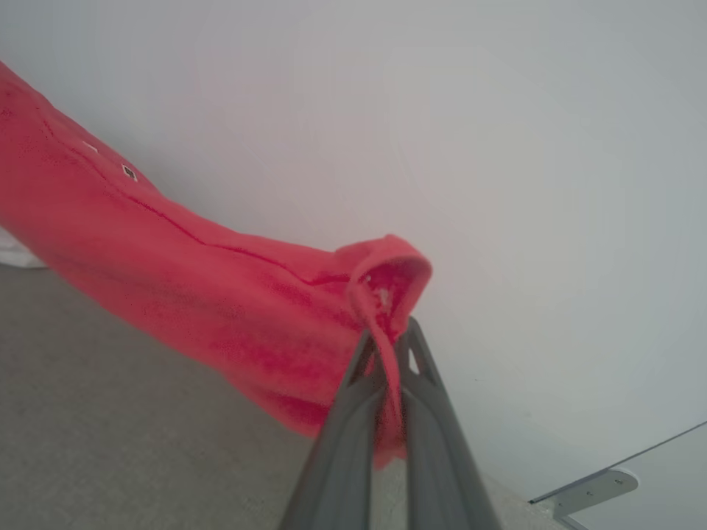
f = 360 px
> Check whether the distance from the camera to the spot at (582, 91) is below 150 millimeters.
No
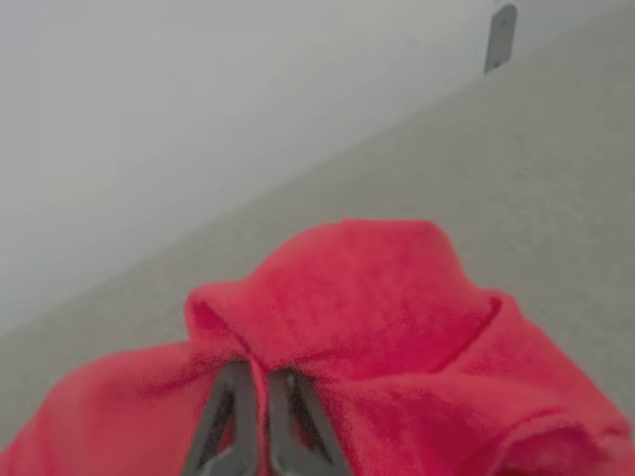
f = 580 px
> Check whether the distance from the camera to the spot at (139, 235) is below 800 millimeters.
Yes
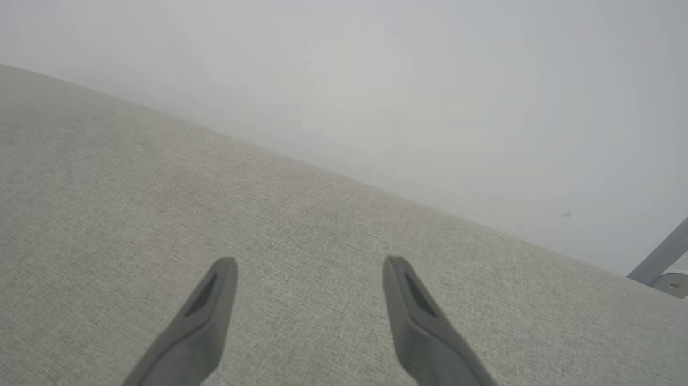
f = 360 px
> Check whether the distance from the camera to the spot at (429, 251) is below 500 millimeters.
Yes
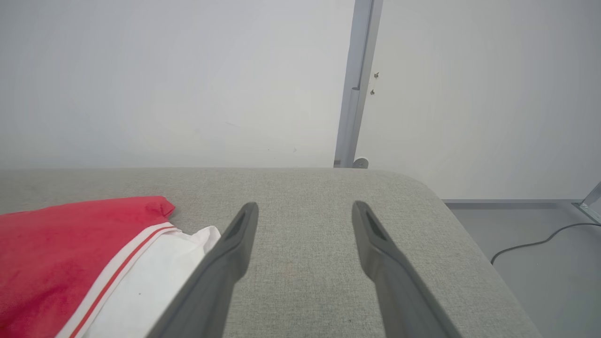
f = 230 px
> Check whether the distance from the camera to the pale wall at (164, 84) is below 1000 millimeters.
Yes
